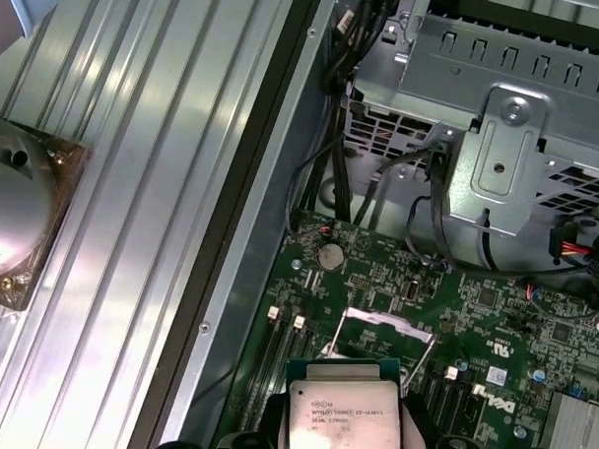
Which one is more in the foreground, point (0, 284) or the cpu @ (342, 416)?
The cpu @ (342, 416) is closest.
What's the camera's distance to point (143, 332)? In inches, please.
Its depth is about 13.1in.
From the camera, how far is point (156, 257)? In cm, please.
The camera is 34.1cm from point (156, 257).
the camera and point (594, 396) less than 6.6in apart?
No
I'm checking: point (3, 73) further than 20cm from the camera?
Yes
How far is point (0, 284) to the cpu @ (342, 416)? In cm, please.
~33.5cm
